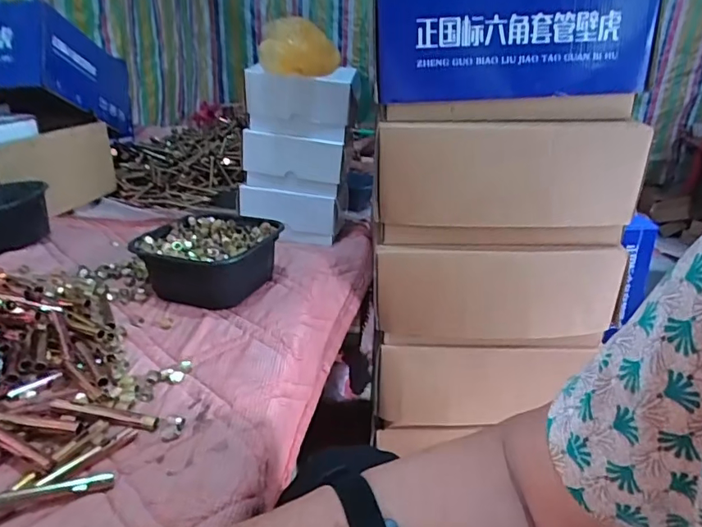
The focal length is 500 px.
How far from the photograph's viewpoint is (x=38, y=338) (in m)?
0.550

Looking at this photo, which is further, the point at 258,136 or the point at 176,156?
the point at 176,156

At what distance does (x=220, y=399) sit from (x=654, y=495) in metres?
0.371

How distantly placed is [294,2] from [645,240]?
182.5 cm

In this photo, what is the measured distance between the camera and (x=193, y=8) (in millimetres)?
2151

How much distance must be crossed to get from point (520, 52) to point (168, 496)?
65.9 centimetres

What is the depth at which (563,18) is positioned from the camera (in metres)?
0.650

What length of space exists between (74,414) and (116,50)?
1.594m

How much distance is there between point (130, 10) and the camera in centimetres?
172.7

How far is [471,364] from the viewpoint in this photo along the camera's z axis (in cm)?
82.4

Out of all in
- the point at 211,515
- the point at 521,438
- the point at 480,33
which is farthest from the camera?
the point at 480,33

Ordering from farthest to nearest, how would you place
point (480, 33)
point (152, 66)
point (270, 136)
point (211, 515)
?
point (152, 66), point (270, 136), point (480, 33), point (211, 515)

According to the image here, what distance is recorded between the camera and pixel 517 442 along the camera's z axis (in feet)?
1.083

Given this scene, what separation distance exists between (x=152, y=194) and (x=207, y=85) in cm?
139.9

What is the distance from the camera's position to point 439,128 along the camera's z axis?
2.280 ft

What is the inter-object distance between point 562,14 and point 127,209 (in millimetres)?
850

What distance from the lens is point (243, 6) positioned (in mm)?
2254

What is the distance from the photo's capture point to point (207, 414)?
474mm

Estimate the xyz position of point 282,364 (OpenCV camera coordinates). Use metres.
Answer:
(-0.075, 0.112, 0.558)

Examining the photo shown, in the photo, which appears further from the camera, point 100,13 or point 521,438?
point 100,13

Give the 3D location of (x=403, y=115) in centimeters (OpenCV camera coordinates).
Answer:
(7.5, -20.8, 70.2)

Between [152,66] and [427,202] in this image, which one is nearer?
[427,202]

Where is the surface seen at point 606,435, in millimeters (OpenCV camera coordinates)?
(140, 94, 267)
